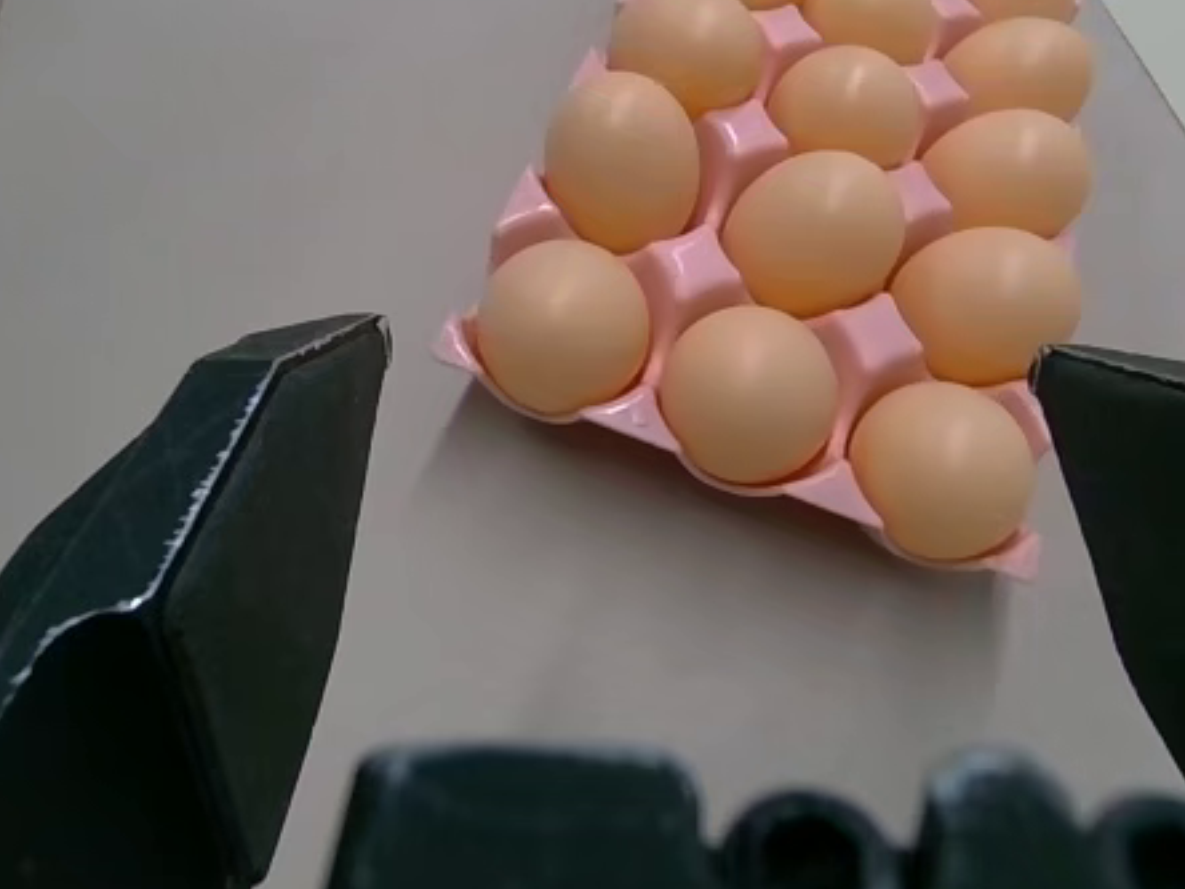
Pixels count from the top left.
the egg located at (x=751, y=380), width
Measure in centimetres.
3.6 cm

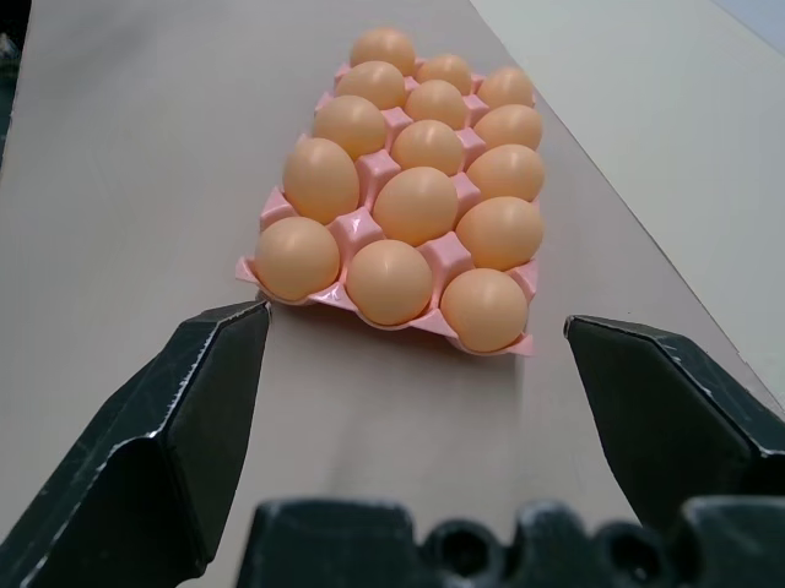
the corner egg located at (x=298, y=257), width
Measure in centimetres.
3.6 cm

